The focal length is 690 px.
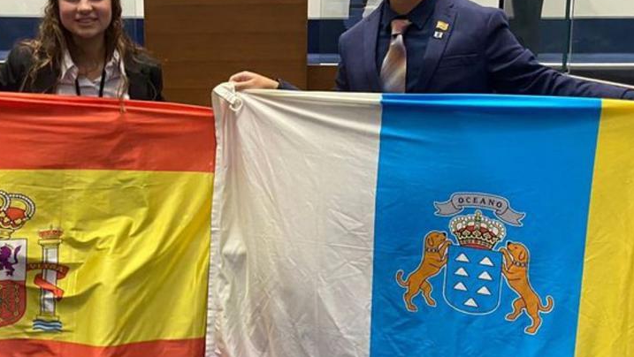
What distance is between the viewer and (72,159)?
1825 millimetres

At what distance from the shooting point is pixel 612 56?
3.47 metres

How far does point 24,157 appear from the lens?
5.95 ft

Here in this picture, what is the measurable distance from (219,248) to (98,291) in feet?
1.12

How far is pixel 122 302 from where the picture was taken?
5.99 ft

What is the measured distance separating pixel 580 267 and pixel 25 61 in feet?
5.42

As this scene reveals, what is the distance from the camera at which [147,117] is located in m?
1.84

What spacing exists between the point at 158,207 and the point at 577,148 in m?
1.08

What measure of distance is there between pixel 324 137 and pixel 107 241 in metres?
0.65

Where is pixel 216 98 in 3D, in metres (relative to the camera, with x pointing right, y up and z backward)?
(-0.27, 0.21, -1.81)

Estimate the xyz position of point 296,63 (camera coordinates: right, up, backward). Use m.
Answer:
(-0.10, 0.58, -3.39)

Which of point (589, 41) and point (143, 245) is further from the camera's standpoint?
point (589, 41)

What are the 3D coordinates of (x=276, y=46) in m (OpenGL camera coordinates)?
(-0.20, 0.65, -3.35)

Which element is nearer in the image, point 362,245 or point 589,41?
point 362,245

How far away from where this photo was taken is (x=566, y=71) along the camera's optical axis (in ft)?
11.5

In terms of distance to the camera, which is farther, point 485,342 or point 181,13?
point 181,13

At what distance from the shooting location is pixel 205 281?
1.87m

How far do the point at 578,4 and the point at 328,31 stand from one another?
134cm

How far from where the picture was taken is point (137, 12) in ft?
13.4

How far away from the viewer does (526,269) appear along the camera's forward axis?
173 cm

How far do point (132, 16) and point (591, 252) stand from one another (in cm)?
306
